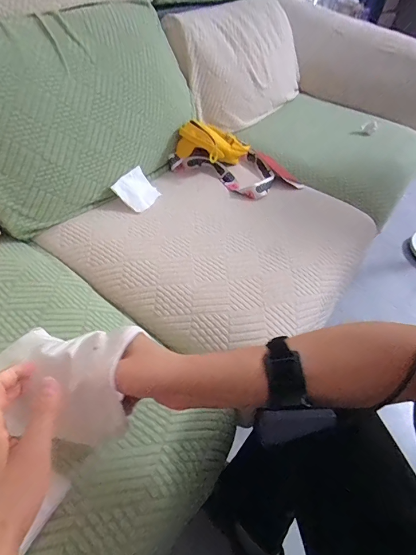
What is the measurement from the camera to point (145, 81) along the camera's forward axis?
32.19 inches

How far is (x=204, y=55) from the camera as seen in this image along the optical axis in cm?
101.9

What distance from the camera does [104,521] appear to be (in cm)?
38.5

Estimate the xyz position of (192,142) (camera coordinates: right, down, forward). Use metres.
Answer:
(-0.040, -0.343, 0.889)

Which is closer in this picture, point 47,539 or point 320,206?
point 47,539

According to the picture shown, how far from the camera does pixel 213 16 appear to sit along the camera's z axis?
43.44 inches

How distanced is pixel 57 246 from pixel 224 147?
485 millimetres

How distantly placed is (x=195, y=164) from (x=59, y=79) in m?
0.368

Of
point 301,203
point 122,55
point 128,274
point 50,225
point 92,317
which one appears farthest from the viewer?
point 301,203

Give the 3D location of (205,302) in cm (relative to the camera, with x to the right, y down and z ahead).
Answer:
(-0.4, 4.3, 60.5)

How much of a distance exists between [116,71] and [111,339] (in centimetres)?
64.9

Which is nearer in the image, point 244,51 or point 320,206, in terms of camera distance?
point 320,206

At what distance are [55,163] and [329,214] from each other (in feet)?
2.293

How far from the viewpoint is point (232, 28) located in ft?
3.695

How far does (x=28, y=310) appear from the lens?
0.570m

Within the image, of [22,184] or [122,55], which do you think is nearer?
[22,184]

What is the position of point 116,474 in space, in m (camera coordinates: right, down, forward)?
(-0.108, 0.233, 0.414)

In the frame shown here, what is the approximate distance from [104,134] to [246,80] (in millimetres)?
627

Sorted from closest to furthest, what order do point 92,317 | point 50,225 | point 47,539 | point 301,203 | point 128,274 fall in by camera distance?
point 47,539, point 92,317, point 128,274, point 50,225, point 301,203

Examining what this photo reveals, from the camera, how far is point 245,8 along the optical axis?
1250mm

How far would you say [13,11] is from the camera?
70.2 centimetres

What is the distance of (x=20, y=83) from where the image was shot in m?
0.630

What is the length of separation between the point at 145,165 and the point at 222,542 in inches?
32.97
